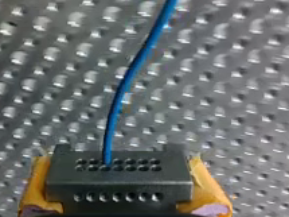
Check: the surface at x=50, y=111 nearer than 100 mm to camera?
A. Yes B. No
B.
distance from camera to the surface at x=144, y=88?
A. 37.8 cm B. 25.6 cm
B.
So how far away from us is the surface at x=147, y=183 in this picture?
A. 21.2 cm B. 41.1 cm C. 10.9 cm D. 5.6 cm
C.
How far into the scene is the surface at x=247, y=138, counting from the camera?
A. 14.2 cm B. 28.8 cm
B.
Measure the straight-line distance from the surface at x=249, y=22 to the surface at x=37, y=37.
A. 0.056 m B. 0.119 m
B.
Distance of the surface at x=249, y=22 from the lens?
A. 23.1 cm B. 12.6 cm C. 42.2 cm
A.
